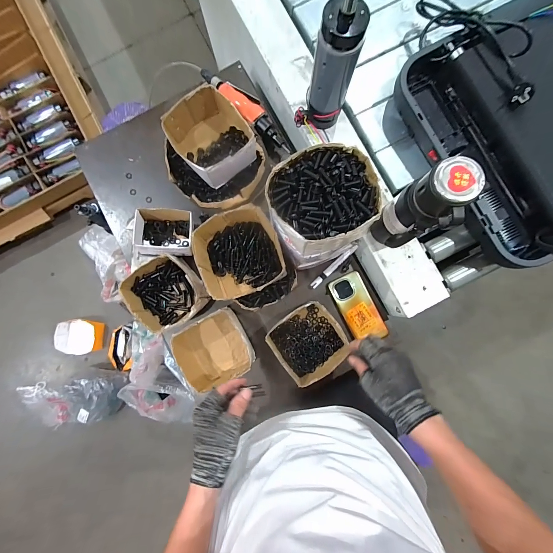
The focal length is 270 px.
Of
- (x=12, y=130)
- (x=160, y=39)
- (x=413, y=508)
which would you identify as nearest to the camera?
(x=413, y=508)

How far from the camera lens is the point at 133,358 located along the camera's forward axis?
1212 millimetres

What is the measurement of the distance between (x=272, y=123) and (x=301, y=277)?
0.369 m

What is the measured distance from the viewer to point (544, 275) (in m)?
1.247

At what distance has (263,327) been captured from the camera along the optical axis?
2.053 feet

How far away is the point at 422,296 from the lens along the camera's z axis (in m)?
0.560

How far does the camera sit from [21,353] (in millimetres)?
1254

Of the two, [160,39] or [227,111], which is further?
[160,39]

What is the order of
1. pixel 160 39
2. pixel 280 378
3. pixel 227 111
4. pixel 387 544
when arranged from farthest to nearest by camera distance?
1. pixel 160 39
2. pixel 280 378
3. pixel 227 111
4. pixel 387 544

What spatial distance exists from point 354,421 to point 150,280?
514mm

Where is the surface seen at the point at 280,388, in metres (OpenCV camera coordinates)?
(0.008, 0.260, 0.617)

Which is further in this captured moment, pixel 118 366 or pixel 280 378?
pixel 118 366

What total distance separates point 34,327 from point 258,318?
1310 mm

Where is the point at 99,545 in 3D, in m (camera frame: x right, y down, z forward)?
(-0.823, 1.251, 1.241)

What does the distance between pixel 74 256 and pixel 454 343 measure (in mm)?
1909

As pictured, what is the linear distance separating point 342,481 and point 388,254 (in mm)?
411

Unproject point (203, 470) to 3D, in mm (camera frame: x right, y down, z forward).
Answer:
(-98, 260, 356)

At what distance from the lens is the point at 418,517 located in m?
0.335

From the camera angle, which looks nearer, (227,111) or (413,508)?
(413,508)

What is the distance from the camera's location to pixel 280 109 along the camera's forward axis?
0.665 metres

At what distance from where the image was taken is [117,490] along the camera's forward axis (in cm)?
133.3

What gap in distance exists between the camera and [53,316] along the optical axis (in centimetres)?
130.8

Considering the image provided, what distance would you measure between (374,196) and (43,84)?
5.318 ft
